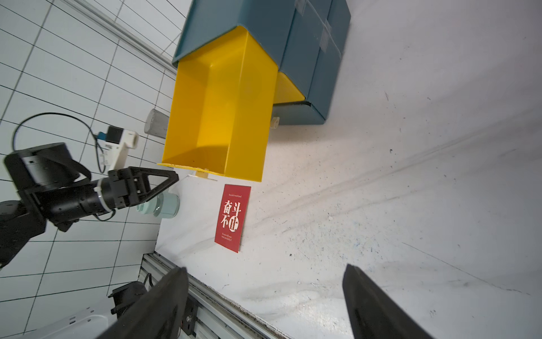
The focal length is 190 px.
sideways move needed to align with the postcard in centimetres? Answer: left 7.7
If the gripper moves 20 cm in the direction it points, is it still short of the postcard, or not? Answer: Yep.
